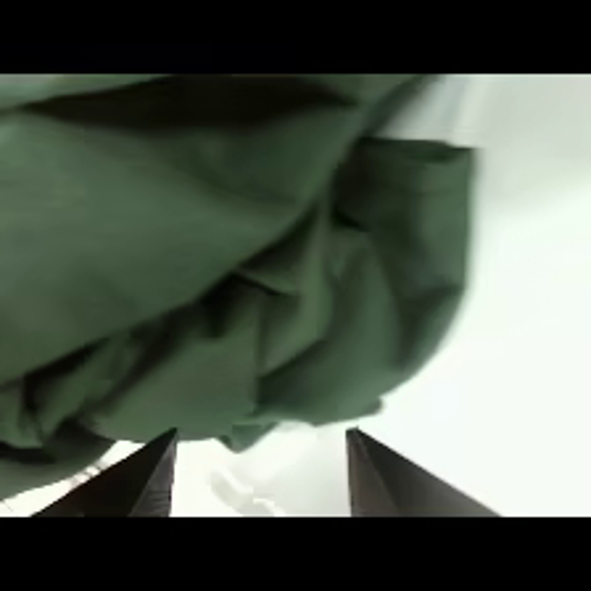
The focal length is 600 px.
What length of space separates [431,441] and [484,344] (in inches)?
1.89

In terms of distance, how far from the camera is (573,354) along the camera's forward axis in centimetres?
17.8

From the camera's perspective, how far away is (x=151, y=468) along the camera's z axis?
160mm

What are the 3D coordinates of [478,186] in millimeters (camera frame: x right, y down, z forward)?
(67, -43, 182)

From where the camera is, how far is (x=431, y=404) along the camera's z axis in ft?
0.73

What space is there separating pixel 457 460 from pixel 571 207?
9.9cm

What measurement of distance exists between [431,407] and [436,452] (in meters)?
0.02

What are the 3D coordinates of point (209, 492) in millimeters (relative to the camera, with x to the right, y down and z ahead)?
(-26, 92, 342)

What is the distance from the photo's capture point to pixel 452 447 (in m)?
0.22

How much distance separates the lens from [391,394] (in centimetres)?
23.3

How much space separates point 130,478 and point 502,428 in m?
0.12

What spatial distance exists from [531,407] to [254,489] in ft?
0.52

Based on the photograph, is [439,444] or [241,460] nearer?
[439,444]

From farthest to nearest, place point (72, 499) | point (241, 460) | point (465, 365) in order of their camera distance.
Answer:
point (241, 460) → point (465, 365) → point (72, 499)

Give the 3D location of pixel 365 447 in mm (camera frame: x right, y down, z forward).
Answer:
(32, 35, 177)

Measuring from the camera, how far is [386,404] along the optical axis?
23.7 centimetres

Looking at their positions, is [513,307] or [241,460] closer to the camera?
[513,307]

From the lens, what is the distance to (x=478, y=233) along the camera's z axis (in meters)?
0.19

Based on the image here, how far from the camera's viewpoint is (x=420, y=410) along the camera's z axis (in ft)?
0.74

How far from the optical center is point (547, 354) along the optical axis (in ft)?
0.60

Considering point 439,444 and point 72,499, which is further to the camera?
point 439,444

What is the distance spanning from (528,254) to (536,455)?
0.07 meters

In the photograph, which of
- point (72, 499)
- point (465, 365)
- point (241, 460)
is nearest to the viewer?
point (72, 499)
